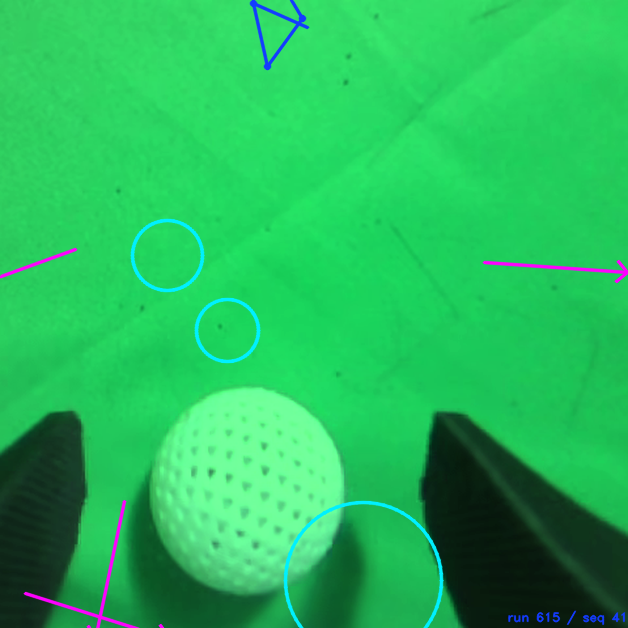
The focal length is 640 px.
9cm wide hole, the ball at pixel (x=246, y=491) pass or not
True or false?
true

